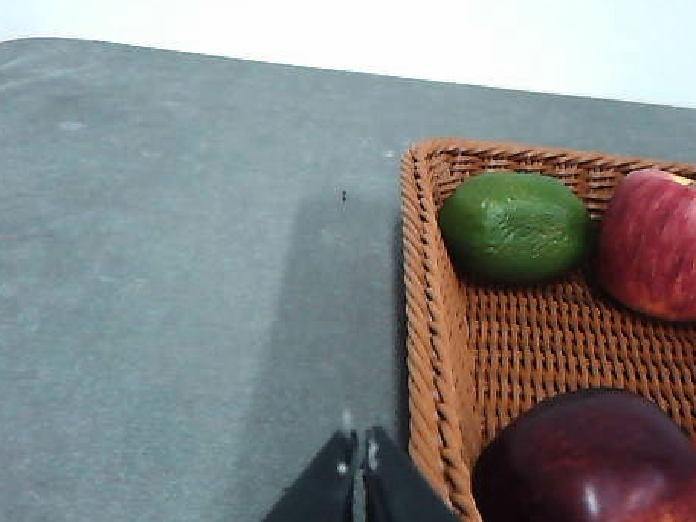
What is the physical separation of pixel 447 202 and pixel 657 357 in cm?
12.6

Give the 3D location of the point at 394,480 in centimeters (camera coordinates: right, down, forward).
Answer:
(0.7, 3.3, 10.3)

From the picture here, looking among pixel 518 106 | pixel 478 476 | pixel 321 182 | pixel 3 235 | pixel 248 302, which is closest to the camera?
pixel 478 476

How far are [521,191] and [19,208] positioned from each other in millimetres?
289

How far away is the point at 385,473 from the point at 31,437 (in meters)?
0.208

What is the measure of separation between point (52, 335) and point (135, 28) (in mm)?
483

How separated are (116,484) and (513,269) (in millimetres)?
206

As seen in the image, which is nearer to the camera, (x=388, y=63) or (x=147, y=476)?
(x=147, y=476)

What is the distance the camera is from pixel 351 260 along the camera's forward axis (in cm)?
40.1

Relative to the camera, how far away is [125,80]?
63.6cm

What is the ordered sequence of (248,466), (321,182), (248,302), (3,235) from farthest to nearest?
(321,182) > (3,235) > (248,302) > (248,466)

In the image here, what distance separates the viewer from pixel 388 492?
99 mm

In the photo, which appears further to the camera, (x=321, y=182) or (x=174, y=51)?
(x=174, y=51)

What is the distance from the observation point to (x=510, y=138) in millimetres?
601

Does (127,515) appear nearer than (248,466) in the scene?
Yes

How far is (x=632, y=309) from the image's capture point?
1.133 feet

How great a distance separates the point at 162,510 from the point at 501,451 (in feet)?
0.395

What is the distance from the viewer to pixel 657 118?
0.684 m

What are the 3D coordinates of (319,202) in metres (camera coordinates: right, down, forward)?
(-0.019, -0.039, 0.461)

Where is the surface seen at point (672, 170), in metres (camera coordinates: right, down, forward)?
(0.185, -0.052, 0.395)

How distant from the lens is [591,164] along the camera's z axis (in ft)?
1.300

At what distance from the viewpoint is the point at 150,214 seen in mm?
425

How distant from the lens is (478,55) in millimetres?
717
